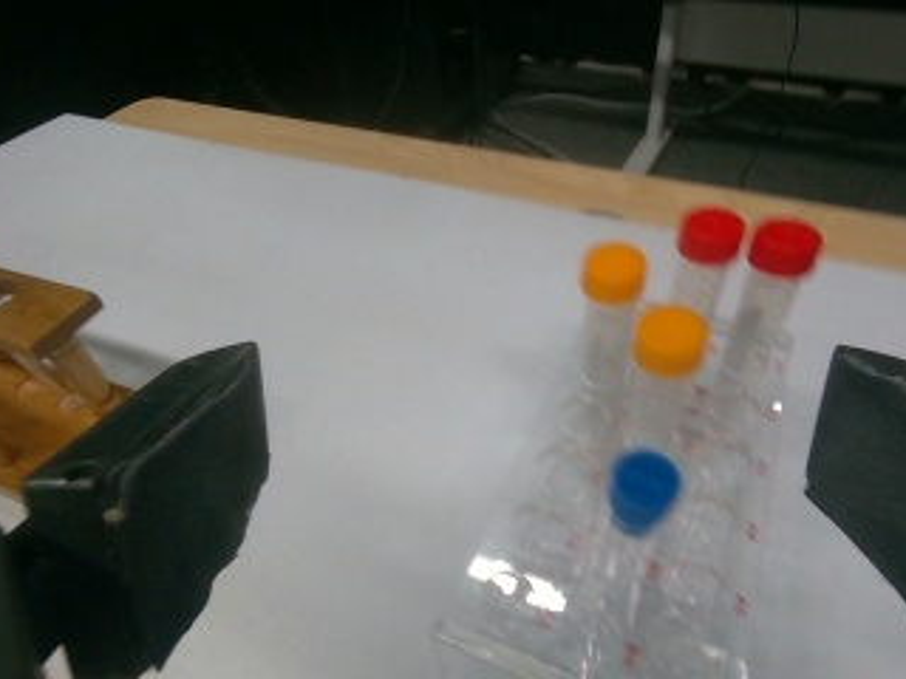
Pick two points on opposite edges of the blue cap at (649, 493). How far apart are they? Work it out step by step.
True size: about 1.6 cm
Opposite edges: (610, 493), (678, 493)
Apparent size = 678 - 610 = 68 px
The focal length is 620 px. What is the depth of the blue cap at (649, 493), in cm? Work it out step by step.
Distance = focal length * true size / apparent size = 620 * 1.6 / 68 = 14.6 cm
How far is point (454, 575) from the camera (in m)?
0.25
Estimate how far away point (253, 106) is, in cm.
159.0
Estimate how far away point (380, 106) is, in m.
1.61
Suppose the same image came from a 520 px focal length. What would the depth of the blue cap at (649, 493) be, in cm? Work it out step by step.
Distance = focal length * true size / apparent size = 520 * 1.6 / 68 = 12.2 cm
